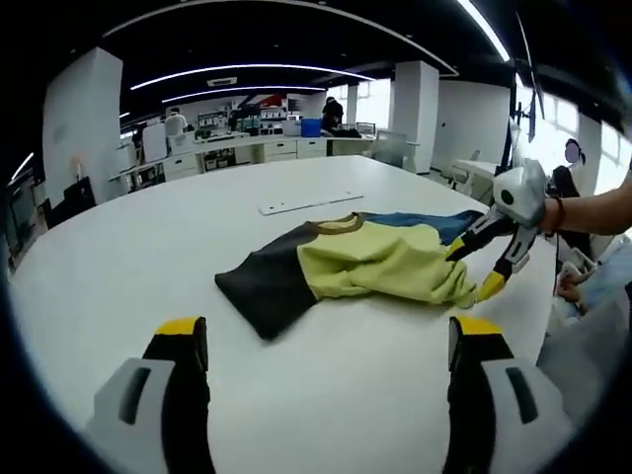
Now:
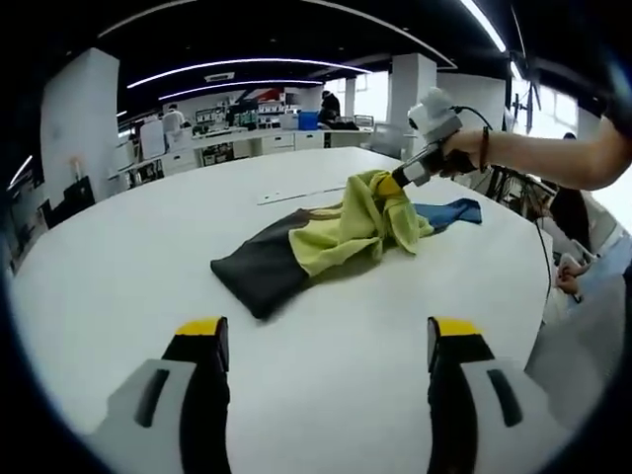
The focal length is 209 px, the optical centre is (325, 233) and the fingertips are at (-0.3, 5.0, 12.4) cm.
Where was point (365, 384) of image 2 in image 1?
[376, 400]
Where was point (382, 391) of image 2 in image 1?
[392, 406]
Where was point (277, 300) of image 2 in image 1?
[285, 320]
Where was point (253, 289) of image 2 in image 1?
[259, 306]
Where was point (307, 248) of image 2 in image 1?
[316, 265]
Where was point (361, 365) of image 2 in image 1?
[372, 383]
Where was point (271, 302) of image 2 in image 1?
[278, 322]
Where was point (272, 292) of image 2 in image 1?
[279, 311]
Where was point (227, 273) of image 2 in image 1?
[232, 288]
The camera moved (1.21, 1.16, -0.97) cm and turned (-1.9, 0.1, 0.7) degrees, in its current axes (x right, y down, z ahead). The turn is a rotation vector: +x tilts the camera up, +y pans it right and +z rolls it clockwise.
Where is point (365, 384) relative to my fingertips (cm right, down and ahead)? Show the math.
Same point in image 1: (376, 400)
Lens distortion: too large to triangulate
Estimated depth ≈ 15.3 cm
Right of the camera ≈ 3.7 cm
Down from the camera ≈ 13.9 cm
Offset = (right, down, depth) − fingertips = (3.7, 13.9, 15.3) − (-0.3, 5.0, 12.4) = (4.0, 8.9, 2.9) cm
Between the fingers? no
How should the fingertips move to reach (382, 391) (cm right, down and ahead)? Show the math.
Same point in image 1: (392, 406)
Lens distortion: too large to triangulate
Estimated depth ≈ 14.5 cm
Right of the camera ≈ 5.2 cm
Down from the camera ≈ 14.4 cm
Offset = (right, down, depth) − fingertips = (5.2, 14.4, 14.5) − (-0.3, 5.0, 12.4) = (5.5, 9.4, 2.1) cm
Between the fingers? no
